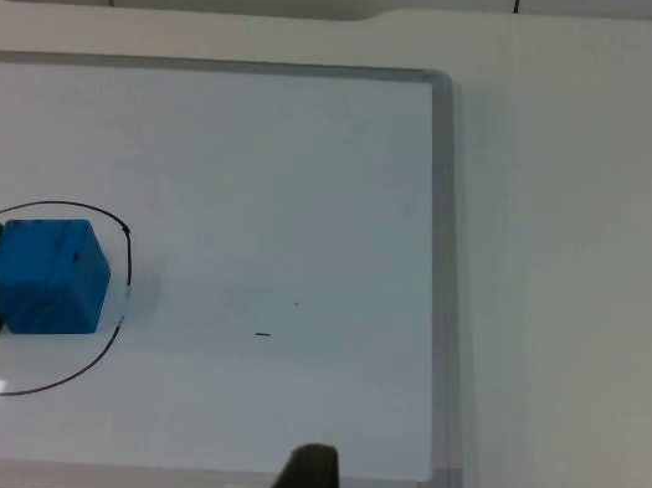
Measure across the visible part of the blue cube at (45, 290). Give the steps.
Real size: about 6.7 cm
Edge pixels: (45, 220), (45, 333)
Size in the image = 333 - 220 = 113 px
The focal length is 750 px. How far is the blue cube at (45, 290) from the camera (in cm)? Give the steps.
Distance from the camera = focal length * real size / size in the image = 750 * 6.7 / 113 = 44.5 cm
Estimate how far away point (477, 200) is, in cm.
55.1
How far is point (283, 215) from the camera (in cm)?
52.9
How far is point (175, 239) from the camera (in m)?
0.513
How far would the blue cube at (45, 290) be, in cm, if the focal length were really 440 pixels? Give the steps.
Distance from the camera = focal length * real size / size in the image = 440 * 6.7 / 113 = 26.1 cm
